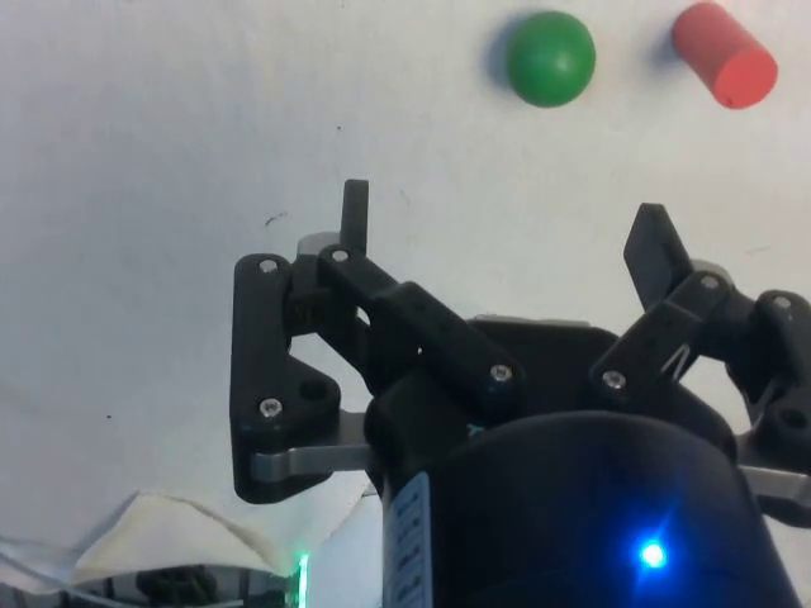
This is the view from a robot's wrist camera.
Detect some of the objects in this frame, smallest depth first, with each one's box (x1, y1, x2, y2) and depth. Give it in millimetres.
red cylinder: [672, 3, 778, 109], 344 mm
green ball: [506, 11, 596, 108], 361 mm

